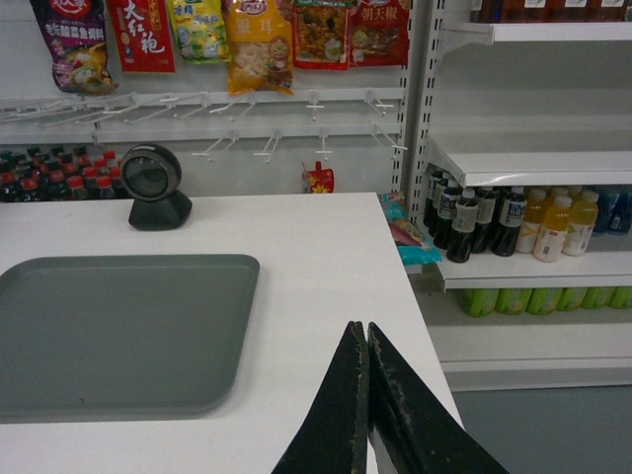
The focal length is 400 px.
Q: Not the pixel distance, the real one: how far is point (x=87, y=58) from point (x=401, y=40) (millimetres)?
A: 788 millimeters
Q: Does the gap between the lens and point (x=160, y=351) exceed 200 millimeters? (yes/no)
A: yes
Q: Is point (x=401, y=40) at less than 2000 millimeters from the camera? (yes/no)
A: yes
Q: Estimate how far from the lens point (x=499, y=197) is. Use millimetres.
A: 1070 millimeters
